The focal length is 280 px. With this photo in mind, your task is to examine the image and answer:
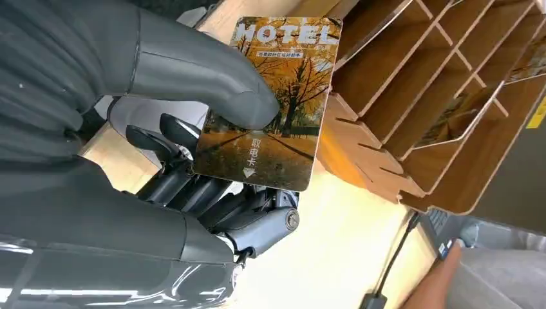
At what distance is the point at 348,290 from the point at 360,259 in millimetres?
52

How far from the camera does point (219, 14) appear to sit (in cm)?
20.3

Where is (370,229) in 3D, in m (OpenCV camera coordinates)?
(0.145, 0.109, 0.415)

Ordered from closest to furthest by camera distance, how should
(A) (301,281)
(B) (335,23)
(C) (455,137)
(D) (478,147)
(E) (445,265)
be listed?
1. (B) (335,23)
2. (C) (455,137)
3. (D) (478,147)
4. (A) (301,281)
5. (E) (445,265)

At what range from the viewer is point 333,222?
0.354 m

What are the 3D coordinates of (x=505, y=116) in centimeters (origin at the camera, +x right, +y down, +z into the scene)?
(20.3, -3.5, 24.2)

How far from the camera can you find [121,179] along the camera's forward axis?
19.3 cm

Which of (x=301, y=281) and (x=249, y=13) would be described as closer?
(x=249, y=13)

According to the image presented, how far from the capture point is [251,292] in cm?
29.9

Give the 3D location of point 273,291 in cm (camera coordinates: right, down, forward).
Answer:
(0.1, 15.6, 32.0)

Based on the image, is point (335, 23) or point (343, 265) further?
point (343, 265)

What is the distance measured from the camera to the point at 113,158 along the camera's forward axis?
7.32 inches

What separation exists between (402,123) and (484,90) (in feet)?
0.189

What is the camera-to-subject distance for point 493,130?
0.242m

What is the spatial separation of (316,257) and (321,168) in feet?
0.395

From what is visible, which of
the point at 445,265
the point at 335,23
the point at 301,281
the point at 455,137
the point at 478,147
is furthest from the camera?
the point at 445,265

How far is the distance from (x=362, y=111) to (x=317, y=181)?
0.136 meters

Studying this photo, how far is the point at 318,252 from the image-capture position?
0.352m

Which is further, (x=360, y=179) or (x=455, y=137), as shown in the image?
(x=360, y=179)

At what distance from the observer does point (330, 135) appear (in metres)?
0.234

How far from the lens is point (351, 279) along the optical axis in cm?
42.1

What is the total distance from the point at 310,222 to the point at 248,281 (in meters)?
0.094

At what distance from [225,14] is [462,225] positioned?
0.680 metres
